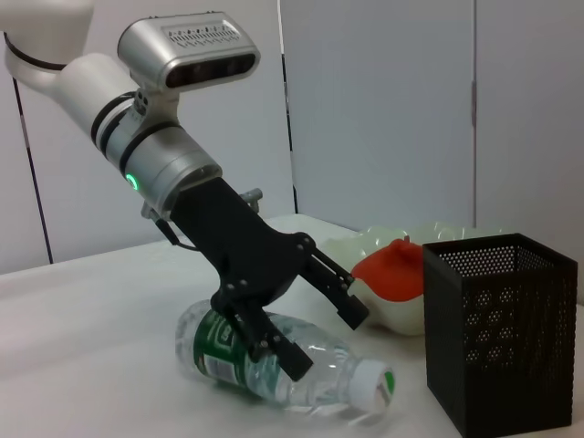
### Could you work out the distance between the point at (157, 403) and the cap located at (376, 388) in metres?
~0.175 m

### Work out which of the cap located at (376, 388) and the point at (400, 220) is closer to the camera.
the cap located at (376, 388)

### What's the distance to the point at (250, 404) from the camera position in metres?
~0.408 m

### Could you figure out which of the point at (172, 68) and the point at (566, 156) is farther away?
the point at (566, 156)

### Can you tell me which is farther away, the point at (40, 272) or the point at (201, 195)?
the point at (40, 272)

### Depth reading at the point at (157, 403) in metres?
~0.421 m

